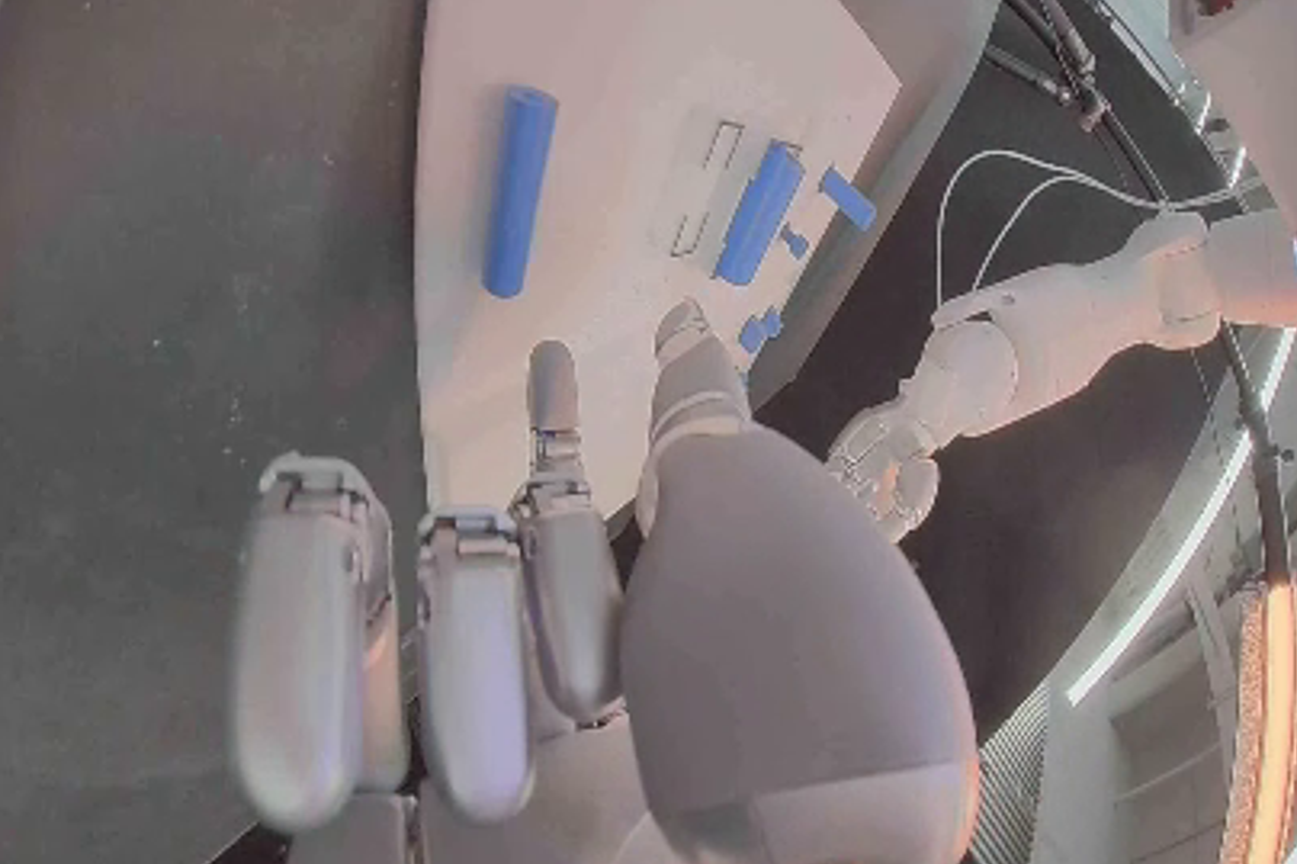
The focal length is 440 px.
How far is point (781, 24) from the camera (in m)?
0.147
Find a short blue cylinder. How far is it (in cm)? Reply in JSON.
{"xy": [528, 114], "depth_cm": 9.3}
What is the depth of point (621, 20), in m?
0.103
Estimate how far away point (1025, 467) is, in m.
0.709
